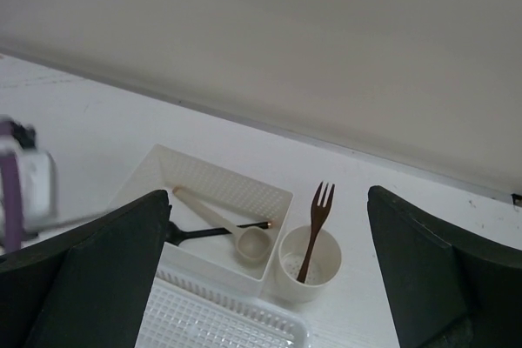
1. How far across, left or right, is the brown fork near (319, 211) from the jaws?
right: 5.4 cm
2. How far away does the brown fork near (319, 211) sit from the point where this was shot?
approximately 41.7 cm
